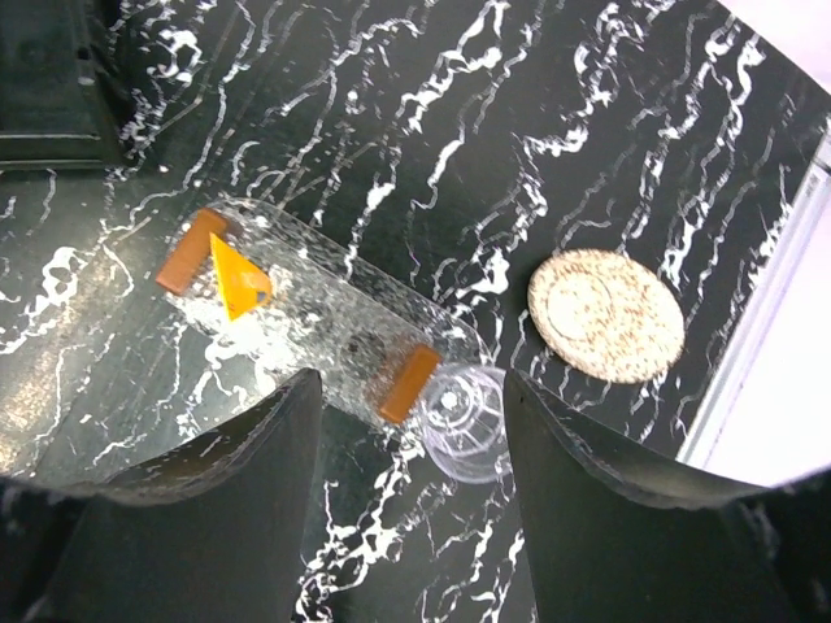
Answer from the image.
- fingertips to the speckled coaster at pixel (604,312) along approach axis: 23.1 centimetres
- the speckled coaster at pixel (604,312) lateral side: right
